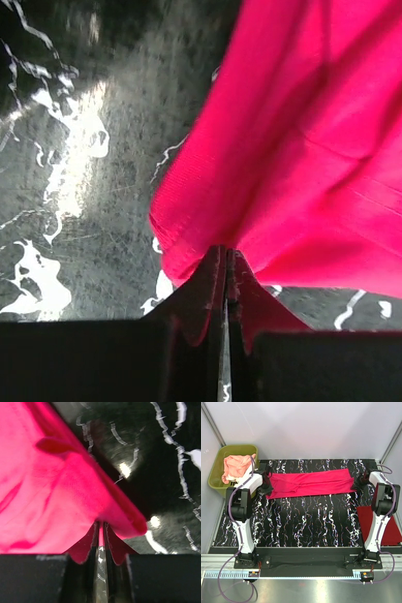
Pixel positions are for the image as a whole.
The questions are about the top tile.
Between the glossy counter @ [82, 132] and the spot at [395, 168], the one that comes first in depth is the spot at [395, 168].
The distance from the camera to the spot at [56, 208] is 168 mm.
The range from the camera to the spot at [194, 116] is 149 mm.
